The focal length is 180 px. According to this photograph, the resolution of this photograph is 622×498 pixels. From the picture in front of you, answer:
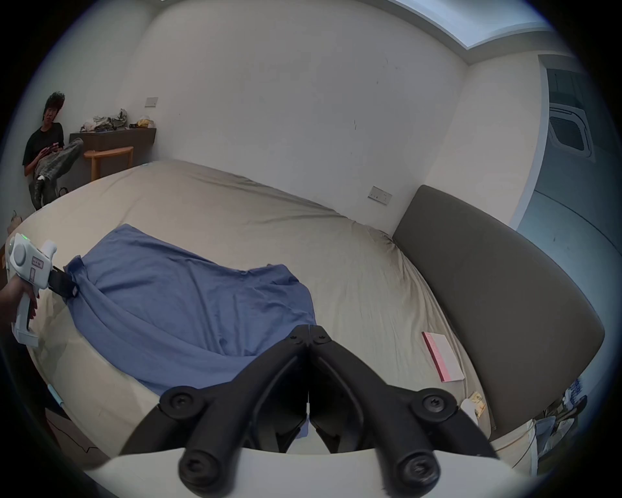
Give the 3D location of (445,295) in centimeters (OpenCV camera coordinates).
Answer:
(64.7, 22.1, 71.7)

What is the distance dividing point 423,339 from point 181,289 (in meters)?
0.745

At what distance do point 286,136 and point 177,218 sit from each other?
36.29 inches

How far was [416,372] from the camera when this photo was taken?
38.8 cm

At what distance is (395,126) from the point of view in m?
1.029

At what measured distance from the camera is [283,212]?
3.155 ft

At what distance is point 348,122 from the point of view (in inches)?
41.24

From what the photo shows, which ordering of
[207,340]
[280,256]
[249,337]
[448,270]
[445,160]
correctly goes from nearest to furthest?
[207,340] → [249,337] → [280,256] → [448,270] → [445,160]

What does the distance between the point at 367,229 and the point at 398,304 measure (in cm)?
76.5

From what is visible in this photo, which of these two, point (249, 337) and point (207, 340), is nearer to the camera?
point (207, 340)

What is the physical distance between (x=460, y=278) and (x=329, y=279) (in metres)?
0.627

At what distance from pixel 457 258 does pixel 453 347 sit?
42.5cm

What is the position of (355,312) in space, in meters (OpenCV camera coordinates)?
(0.135, 0.191, 0.528)

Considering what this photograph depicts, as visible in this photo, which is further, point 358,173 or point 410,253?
point 358,173

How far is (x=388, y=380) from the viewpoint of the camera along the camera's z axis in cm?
35.1

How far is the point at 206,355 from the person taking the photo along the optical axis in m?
0.269

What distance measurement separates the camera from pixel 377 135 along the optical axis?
42.35 inches

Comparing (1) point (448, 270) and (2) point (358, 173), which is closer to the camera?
(1) point (448, 270)

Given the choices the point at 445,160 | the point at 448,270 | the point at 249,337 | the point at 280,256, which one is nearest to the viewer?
the point at 249,337

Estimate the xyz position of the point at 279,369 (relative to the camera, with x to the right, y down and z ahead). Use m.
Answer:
(-0.014, 0.051, 0.067)

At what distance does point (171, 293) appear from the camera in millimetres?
334

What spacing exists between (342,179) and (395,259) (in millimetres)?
668

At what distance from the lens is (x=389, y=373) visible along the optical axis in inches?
14.58
